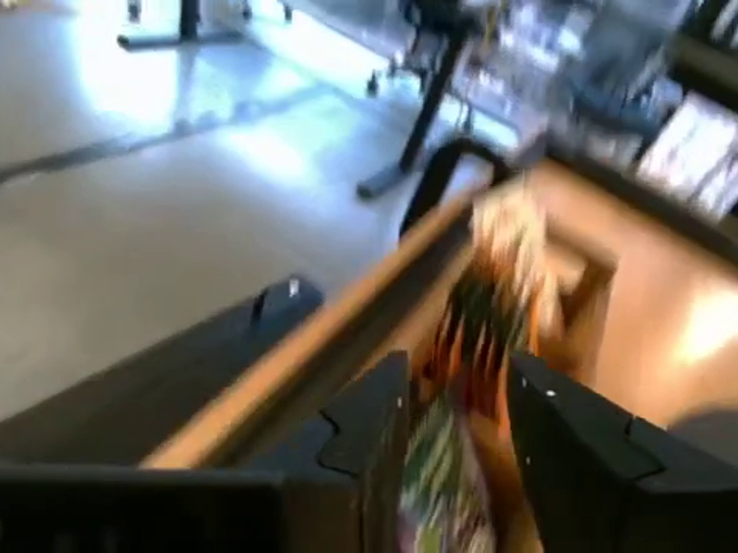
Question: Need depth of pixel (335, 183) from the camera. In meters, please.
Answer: That's 1.99 m.

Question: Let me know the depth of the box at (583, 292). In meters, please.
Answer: It's 0.29 m away.

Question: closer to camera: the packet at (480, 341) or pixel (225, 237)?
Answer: I'd say the packet at (480, 341).

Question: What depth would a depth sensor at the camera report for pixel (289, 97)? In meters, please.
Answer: 2.45 m or so.

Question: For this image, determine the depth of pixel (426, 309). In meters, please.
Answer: 0.25 m.

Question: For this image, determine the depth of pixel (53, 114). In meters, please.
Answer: It's 1.73 m away.

